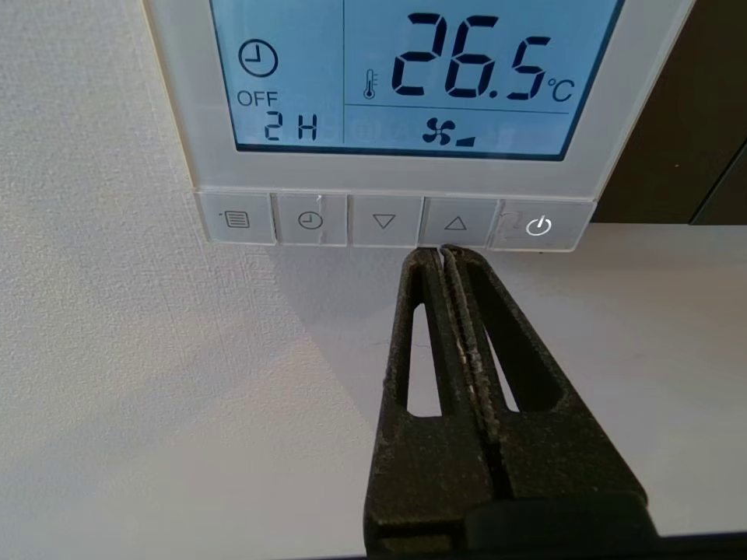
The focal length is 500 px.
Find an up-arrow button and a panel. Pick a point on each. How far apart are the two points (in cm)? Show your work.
Up-arrow button: at (454, 224), depth ≈ 11.1 cm
Panel: at (408, 180), depth ≈ 10.2 cm
Difference in the image plane ≈ 1.3 cm
Depth difference = 11.1 − 10.2 = 0.9 cm
Distance = √(difference in the image plane² + depth difference²) = √(1.3² + 0.9²) = 1.6 cm
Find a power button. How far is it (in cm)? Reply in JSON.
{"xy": [540, 226], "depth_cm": 11.2}
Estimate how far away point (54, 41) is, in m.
0.10
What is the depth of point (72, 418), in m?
0.20
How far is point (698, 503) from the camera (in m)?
0.28
